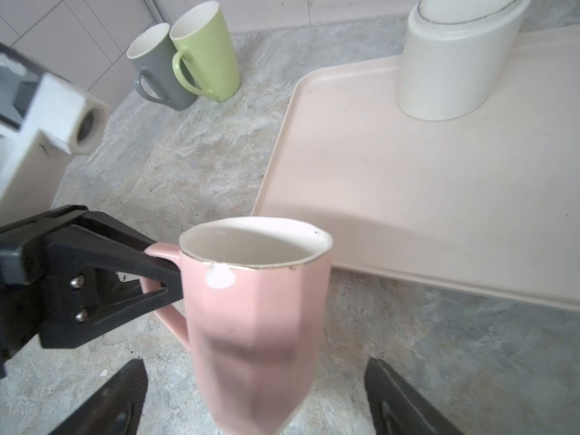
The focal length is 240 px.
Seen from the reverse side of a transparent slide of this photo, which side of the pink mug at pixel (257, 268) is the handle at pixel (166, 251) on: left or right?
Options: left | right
right
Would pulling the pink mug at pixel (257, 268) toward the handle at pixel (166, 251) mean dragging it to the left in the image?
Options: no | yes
yes
